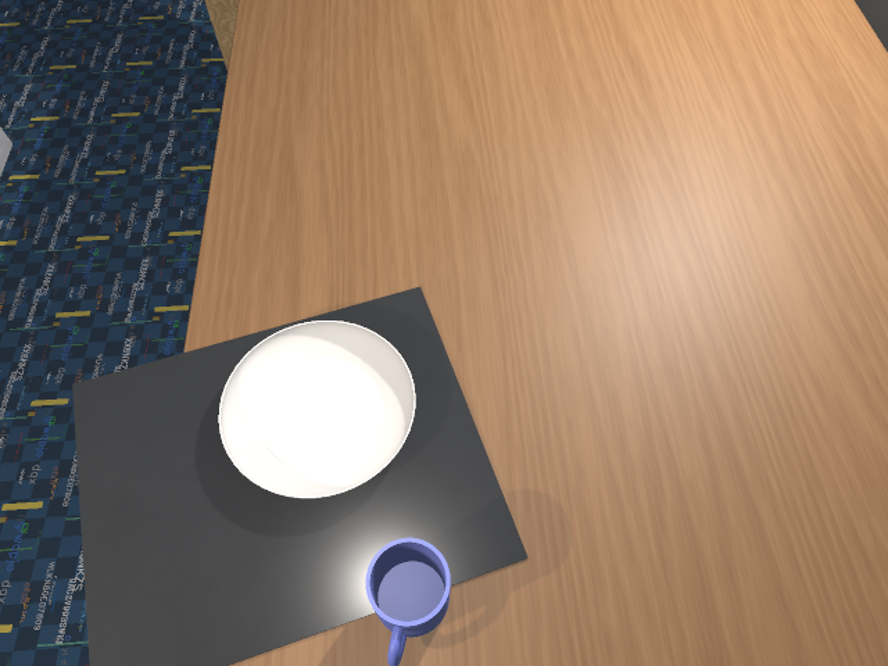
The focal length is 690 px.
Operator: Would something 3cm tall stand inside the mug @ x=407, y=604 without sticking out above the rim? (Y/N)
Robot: Y
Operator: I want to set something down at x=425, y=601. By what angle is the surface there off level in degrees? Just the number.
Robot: 0
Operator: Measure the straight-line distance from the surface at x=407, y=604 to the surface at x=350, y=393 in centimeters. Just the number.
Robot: 24
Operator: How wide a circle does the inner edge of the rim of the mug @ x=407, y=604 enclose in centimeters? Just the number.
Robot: 7
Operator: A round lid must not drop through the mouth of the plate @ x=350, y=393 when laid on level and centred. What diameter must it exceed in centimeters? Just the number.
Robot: 21
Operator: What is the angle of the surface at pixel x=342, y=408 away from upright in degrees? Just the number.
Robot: 90
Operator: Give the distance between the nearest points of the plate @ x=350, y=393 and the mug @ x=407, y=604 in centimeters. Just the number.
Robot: 8
